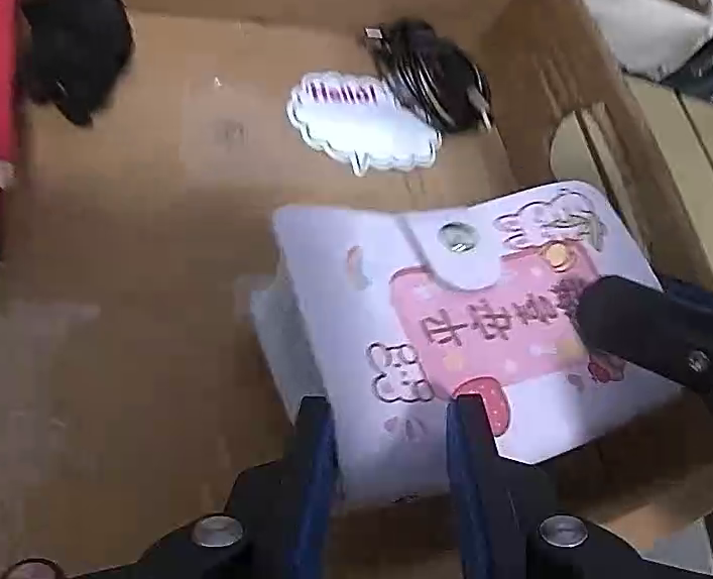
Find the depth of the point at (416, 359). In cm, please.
14.5
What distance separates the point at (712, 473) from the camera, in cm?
14.4
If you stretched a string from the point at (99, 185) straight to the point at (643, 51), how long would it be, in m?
0.369
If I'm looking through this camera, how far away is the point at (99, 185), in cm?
17.2
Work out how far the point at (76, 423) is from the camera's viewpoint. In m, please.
0.145
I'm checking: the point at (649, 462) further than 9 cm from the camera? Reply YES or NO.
YES
